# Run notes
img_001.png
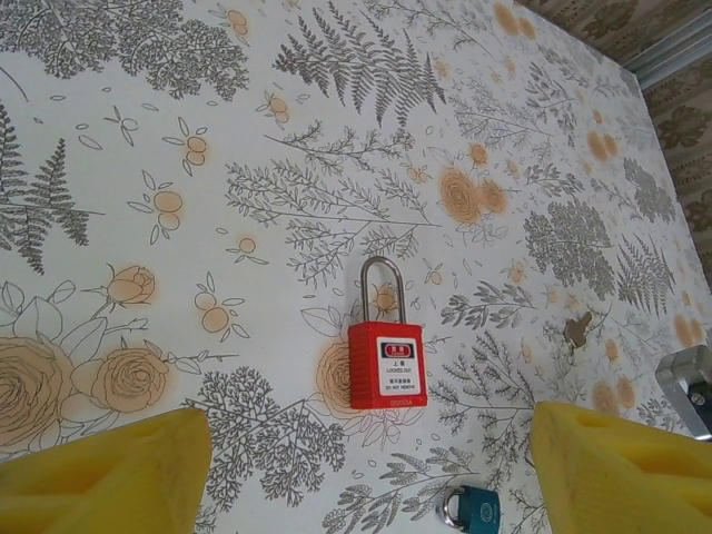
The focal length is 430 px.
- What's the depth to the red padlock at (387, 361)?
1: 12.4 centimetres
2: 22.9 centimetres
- 2
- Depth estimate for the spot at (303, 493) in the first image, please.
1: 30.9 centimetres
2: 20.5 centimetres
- 2
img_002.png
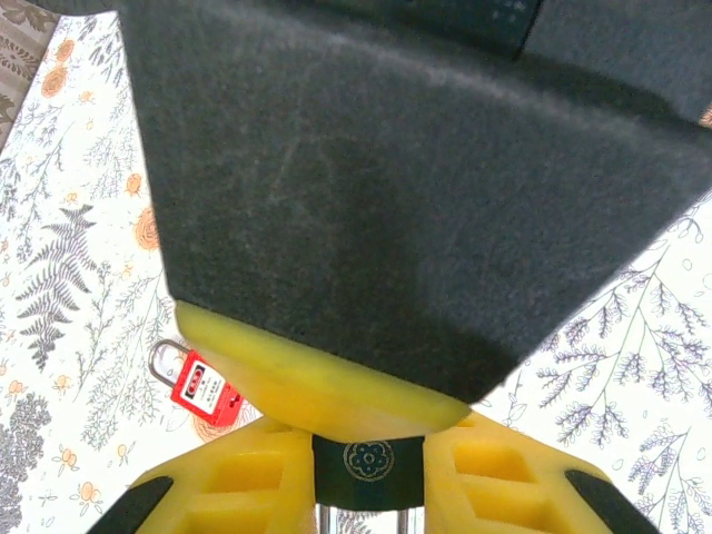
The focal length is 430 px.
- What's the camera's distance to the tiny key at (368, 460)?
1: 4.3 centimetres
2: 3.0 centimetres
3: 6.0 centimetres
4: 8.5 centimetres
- 4
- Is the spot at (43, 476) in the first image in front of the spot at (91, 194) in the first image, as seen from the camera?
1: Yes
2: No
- 1
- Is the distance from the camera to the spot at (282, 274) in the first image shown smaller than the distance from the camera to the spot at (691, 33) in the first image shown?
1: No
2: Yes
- 2
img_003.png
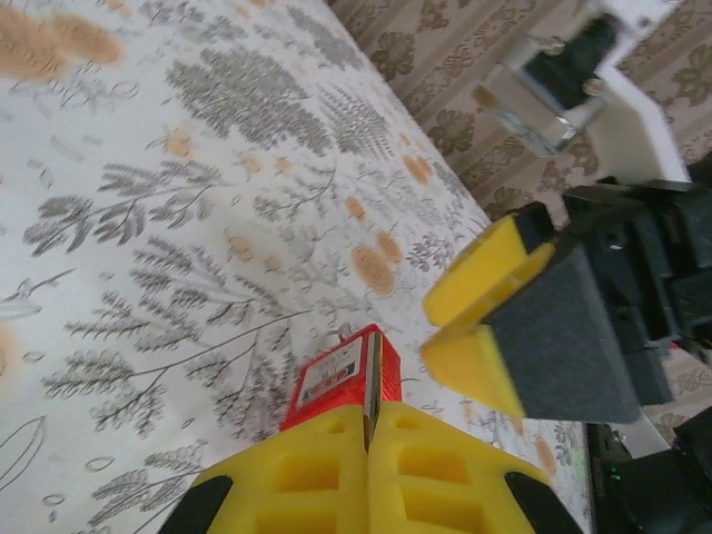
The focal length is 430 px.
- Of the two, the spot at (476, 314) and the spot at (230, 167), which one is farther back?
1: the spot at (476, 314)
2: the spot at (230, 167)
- 2
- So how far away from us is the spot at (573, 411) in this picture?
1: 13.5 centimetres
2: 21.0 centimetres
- 1
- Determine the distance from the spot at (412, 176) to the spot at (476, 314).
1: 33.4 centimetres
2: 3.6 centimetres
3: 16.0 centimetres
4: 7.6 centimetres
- 1
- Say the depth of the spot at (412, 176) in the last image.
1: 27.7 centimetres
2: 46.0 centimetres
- 2
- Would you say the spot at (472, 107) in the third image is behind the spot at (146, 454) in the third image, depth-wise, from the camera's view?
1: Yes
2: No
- 1
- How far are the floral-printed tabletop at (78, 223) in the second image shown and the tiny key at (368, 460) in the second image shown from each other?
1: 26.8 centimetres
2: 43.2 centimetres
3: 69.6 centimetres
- 2
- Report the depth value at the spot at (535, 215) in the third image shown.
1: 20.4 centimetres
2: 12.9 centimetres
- 1
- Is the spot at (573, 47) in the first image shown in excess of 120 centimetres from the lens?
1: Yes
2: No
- 2
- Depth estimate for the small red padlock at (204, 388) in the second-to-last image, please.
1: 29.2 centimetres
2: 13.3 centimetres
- 1
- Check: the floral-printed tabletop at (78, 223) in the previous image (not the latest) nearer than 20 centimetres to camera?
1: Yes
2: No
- 2
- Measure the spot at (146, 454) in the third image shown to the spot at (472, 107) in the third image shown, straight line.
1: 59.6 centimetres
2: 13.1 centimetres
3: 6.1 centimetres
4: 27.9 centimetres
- 1
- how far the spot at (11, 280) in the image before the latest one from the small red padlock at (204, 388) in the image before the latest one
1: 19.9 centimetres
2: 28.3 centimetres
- 2
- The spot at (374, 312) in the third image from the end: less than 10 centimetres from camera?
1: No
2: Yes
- 1
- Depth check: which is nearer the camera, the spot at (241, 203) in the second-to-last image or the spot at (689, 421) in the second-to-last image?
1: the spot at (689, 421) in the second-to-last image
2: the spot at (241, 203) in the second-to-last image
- 2
